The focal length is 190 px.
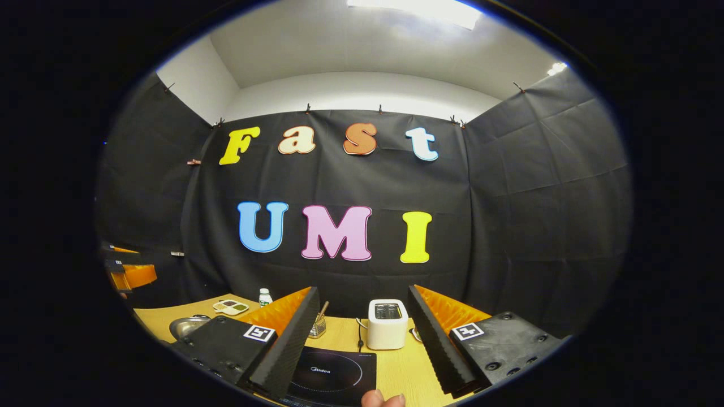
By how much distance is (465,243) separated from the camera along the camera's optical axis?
37.58 inches

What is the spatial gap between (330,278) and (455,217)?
0.808 metres

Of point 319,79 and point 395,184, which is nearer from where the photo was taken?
point 395,184

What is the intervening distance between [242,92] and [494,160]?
276.0 centimetres

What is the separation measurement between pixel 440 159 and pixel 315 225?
871 mm

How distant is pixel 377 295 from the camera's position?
88.4cm

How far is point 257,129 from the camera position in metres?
0.997

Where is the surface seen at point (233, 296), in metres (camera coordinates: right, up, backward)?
(-0.787, -0.608, -0.759)

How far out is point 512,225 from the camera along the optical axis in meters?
0.720

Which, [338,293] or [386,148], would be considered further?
[386,148]

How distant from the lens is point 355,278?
0.900 meters

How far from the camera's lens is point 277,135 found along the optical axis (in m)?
1.006

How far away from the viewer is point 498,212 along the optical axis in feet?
2.684

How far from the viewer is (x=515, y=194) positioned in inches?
28.27

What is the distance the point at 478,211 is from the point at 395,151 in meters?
0.656

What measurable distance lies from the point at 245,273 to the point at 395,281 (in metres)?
0.869

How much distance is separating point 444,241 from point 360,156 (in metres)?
0.740

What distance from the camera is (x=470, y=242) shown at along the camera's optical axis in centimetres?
95.7

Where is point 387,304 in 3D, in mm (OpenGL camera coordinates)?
(92, -428, -610)

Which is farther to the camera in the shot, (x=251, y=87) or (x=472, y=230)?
(x=251, y=87)

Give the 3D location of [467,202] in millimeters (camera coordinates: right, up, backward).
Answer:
(641, 40, -993)
